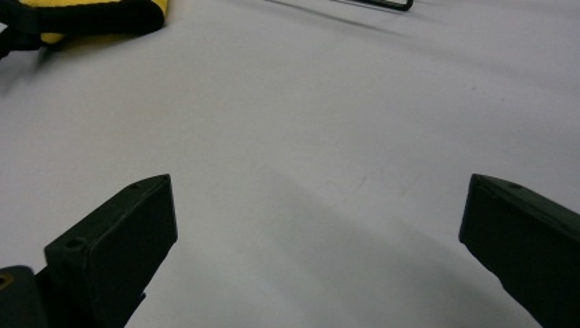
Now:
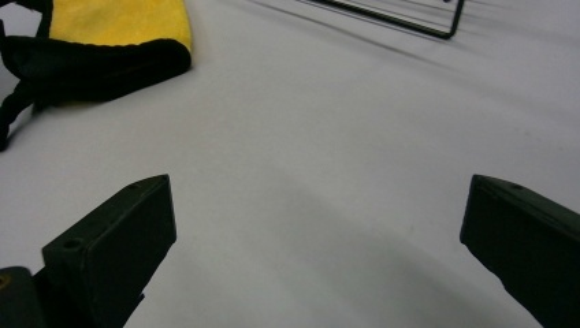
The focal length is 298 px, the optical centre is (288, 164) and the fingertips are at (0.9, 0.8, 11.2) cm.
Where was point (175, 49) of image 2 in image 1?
[150, 8]
